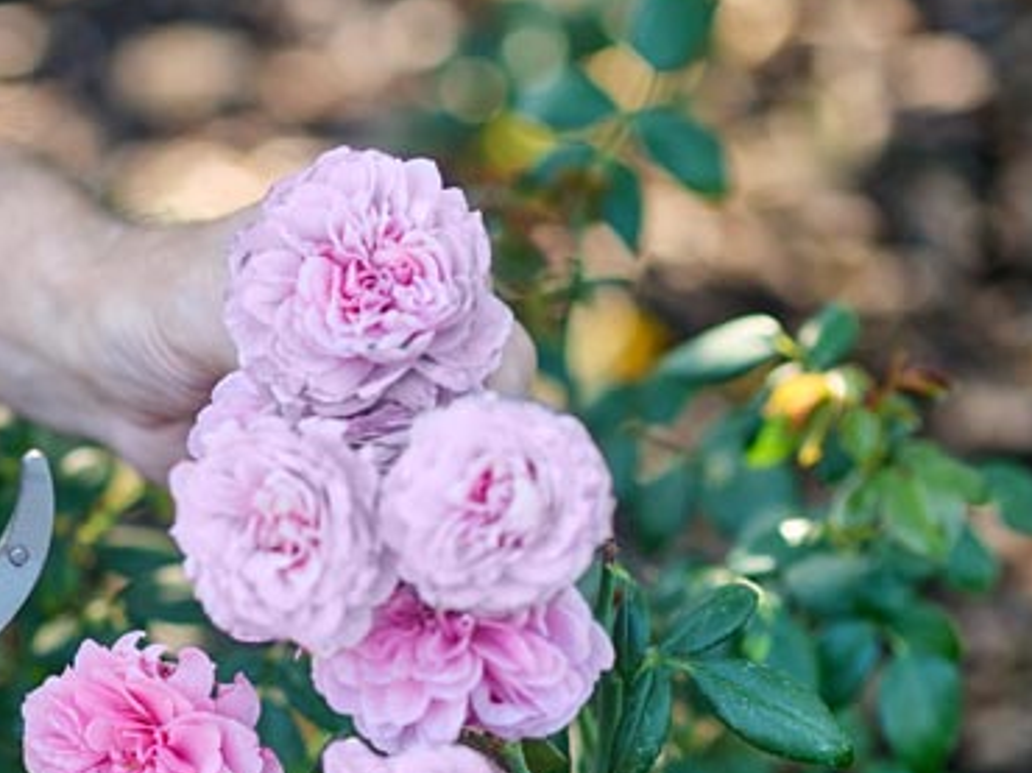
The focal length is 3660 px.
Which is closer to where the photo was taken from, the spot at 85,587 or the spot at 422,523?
the spot at 422,523

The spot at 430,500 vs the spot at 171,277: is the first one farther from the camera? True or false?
false

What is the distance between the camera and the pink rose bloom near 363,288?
85.9 cm

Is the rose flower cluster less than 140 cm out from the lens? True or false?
true

